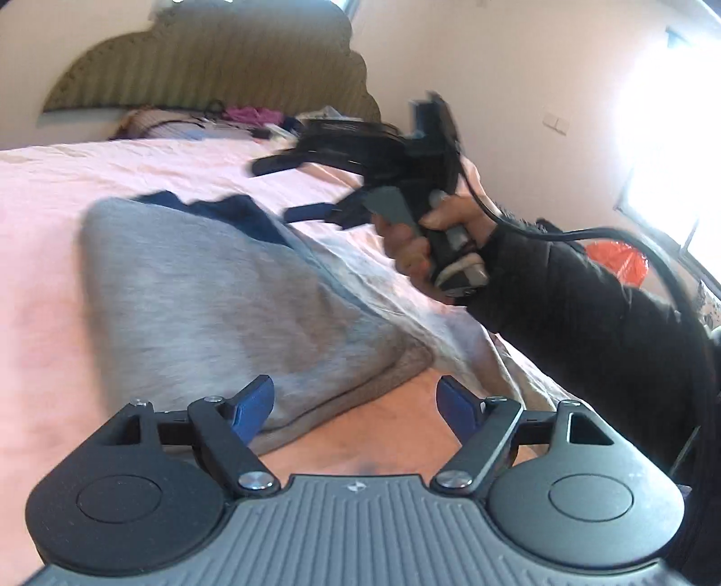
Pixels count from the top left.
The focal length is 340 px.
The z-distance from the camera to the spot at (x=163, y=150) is 516 millimeters.
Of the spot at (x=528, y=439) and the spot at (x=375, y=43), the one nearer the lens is the spot at (x=528, y=439).
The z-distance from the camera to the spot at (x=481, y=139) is 1874 millimeters.
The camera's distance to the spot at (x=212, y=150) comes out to 592 millimeters.
